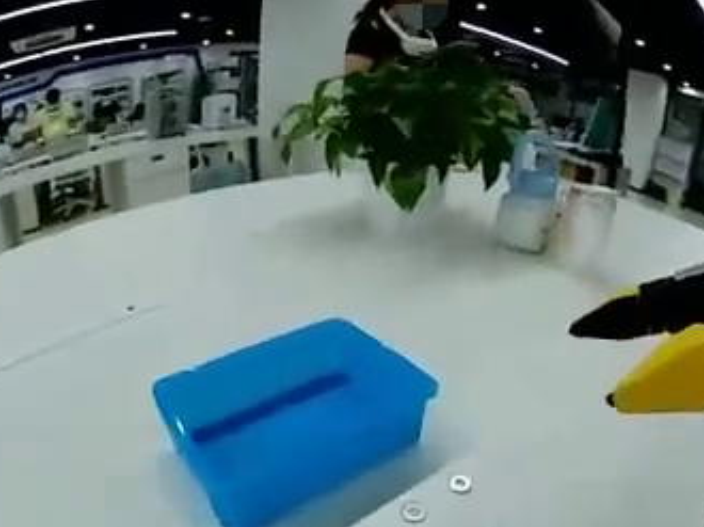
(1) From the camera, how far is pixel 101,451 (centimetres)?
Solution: 29.0 centimetres.
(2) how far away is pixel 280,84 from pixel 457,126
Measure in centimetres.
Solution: 284.2 centimetres.
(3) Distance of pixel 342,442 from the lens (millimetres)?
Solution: 250 millimetres.
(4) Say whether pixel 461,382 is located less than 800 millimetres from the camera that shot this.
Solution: Yes.
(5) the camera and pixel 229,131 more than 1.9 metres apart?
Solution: Yes.
